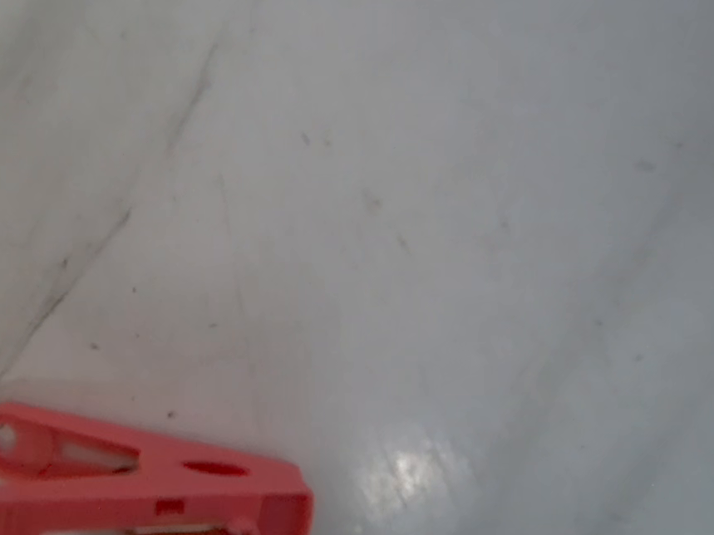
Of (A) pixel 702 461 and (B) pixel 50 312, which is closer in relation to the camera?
(B) pixel 50 312

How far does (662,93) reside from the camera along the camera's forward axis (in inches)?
4.08

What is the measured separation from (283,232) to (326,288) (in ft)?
0.04

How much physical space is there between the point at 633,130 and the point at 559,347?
0.109ft

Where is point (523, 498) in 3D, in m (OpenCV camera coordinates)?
(0.026, 0.036, 0.105)

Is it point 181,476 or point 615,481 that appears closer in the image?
point 181,476

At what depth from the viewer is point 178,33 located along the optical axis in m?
0.08

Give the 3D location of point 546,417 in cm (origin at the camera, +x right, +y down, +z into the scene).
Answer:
(2.9, 2.3, 10.4)

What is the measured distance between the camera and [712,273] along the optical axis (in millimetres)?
108

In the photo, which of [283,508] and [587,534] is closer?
[283,508]

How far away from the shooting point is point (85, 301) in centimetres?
8.4

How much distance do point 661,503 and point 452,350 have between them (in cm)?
4.2

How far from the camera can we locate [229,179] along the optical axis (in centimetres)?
8.8

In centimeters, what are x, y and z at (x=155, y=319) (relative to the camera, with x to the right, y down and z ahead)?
(-3.3, 0.8, 8.7)

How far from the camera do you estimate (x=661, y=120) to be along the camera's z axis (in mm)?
104

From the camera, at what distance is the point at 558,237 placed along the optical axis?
4.02 inches

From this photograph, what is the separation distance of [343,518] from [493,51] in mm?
74

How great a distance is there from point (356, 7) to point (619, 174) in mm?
48

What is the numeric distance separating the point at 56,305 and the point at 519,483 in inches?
3.23

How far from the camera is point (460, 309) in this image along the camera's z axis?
99 mm

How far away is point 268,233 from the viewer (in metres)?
0.09
